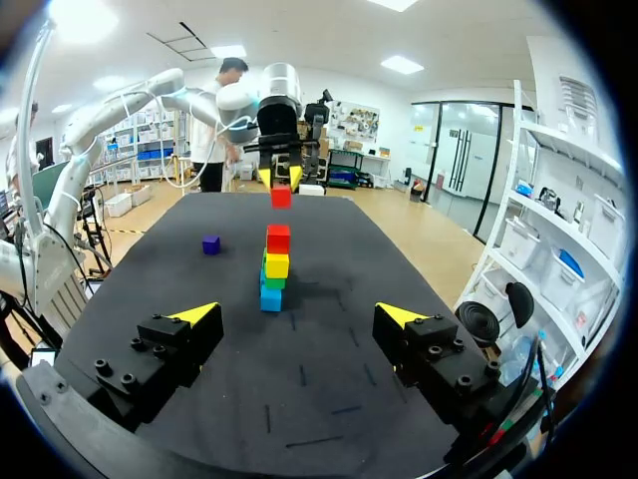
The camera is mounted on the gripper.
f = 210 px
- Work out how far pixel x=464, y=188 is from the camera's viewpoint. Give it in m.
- About 2.96m
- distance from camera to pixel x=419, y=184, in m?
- About 3.94m
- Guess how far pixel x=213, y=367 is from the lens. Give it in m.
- About 0.20m
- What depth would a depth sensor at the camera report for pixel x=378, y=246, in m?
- About 0.52m
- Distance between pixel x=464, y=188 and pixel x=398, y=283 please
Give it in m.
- About 3.82m
